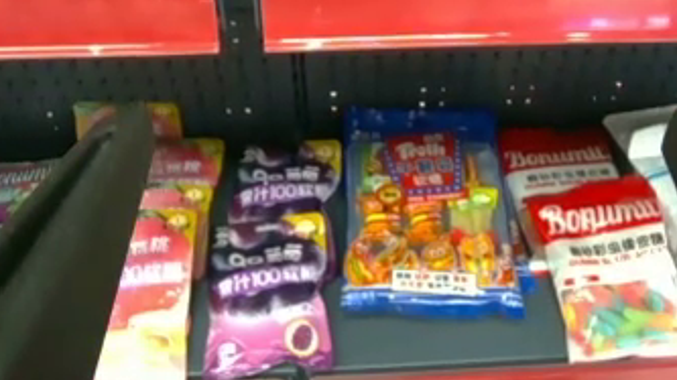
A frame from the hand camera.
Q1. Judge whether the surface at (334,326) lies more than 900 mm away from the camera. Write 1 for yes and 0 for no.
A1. 0

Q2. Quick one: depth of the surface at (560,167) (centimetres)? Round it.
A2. The camera is separated from the surface at (560,167) by 66 cm.

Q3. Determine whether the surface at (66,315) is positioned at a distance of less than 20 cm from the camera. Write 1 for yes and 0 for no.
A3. 1

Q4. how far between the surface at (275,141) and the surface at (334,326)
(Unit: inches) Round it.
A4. The vector from the surface at (275,141) to the surface at (334,326) has a length of 9 in.

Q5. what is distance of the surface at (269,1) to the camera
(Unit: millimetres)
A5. In this image, the depth of the surface at (269,1) is roughly 254 mm.

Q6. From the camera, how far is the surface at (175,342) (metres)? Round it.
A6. The z-distance from the camera to the surface at (175,342) is 0.57 m.

